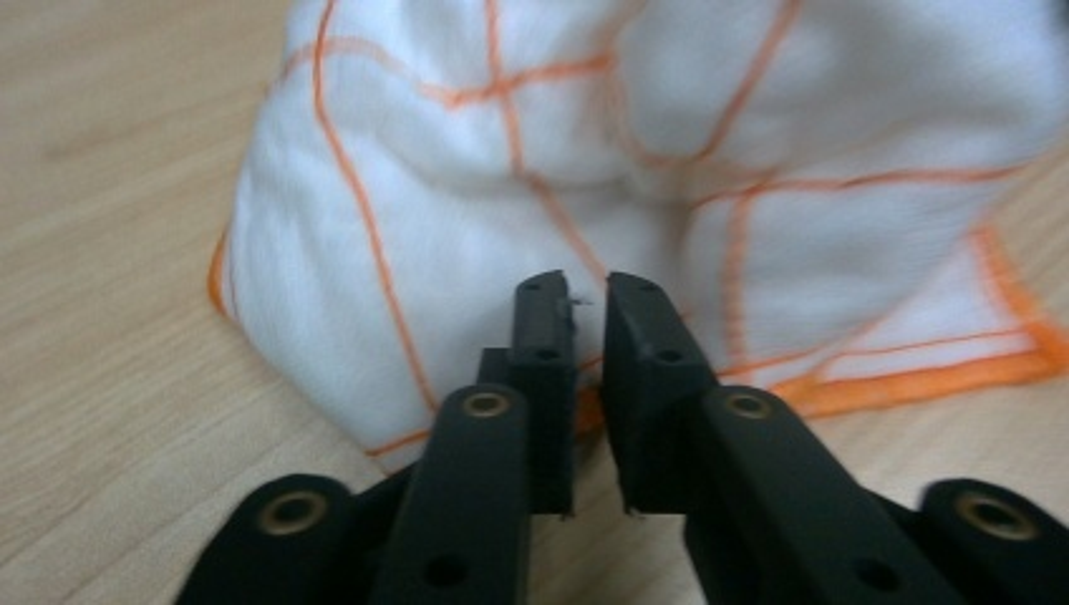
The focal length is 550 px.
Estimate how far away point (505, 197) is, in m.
0.105
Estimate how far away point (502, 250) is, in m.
0.102
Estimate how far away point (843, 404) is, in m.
0.110
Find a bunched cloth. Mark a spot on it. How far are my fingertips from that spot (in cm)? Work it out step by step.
Where the fingertips would meet: pixel (581, 339), depth ≈ 11.4 cm
Bunched cloth: pixel (505, 190), depth ≈ 10.5 cm
Ahead = object depth - fingertip depth = 10.5 - 11.4 = -0.9 cm
Right of the fingertips ≈ -1.5 cm
Down from the fingertips ≈ -2.9 cm
Distance = sqrt(ahead^2 + right^2 + down^2) = sqrt((-0.9)^2 + (-1.5)^2 + (-2.9)^2) = 3.4 cm
